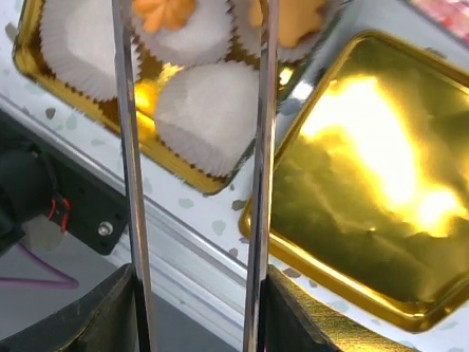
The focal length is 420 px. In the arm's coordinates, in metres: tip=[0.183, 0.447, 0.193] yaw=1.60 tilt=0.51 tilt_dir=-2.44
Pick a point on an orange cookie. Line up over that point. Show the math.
Orange cookie: pixel (164, 1)
Spot straight below the gripper: (282, 141)
Gap right in the picture ≈ -0.075 m
Gap up in the picture ≈ 0.087 m
Picture right, in the arm's axes = (cos(yaw), sin(yaw)) = (cos(1.60), sin(1.60)) = (-0.029, 1.000)
Picture up, in the arm's axes = (-sin(yaw), cos(yaw)) = (-1.000, -0.029)
Move = gap right × picture right + gap up × picture up = -0.075 × (-0.029, 1.000) + 0.087 × (-1.000, -0.029) = (-0.085, -0.078) m
New position = tip + move = (0.183, 0.447) + (-0.085, -0.078) = (0.098, 0.369) m
Distance to move = √((-0.085)² + (-0.078)²) = 0.115 m
Lined up before the move (within 0.02 m)? 0.115 ≥ 0.02, so no
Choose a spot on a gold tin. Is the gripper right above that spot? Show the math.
Gold tin: pixel (402, 180)
Spot straight below the gripper: (282, 141)
Gap right in the picture ≈ 0.083 m
Gap up in the picture ≈ -0.020 m
Picture right, in the arm's axes = (cos(yaw), sin(yaw)) = (cos(1.60), sin(1.60)) = (-0.029, 1.000)
Picture up, in the arm's axes = (-sin(yaw), cos(yaw)) = (-1.000, -0.029)
Move = gap right × picture right + gap up × picture up = 0.083 × (-0.029, 1.000) + (-0.020) × (-1.000, -0.029) = (0.018, 0.084) m
New position = tip + move = (0.183, 0.447) + (0.018, 0.084) = (0.201, 0.531) m
Distance to move = √(0.018² + 0.084²) = 0.086 m
Lined up (within 0.02 m)? 0.086 ≥ 0.02, so no
